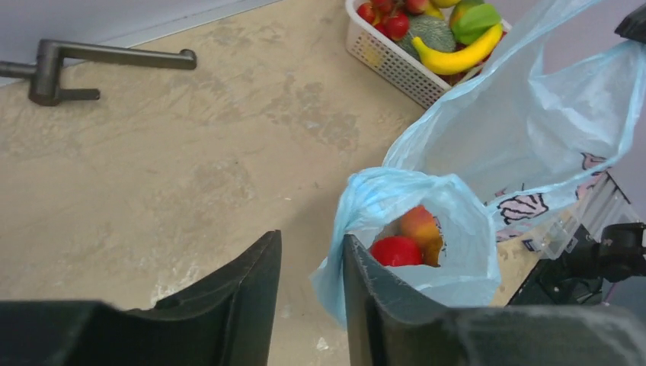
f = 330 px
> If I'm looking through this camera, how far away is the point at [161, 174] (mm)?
Roughly 453 mm from the viewpoint.
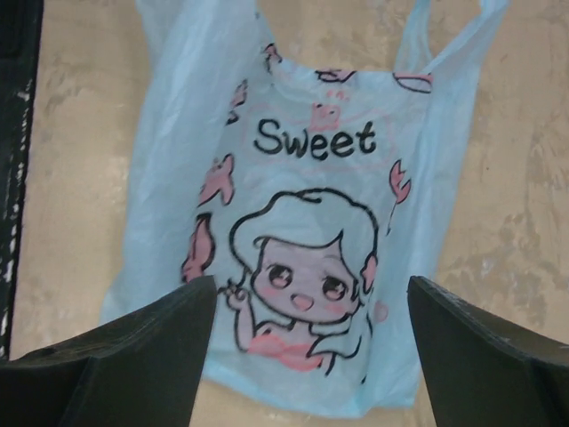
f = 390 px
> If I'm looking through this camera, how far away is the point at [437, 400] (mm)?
Roughly 110 mm from the viewpoint.
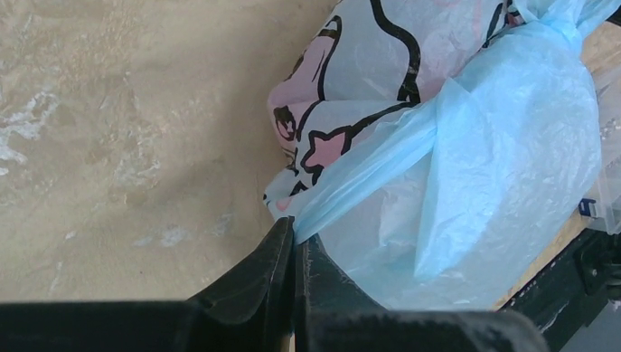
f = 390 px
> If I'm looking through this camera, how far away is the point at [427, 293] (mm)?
Roughly 164 mm from the viewpoint.
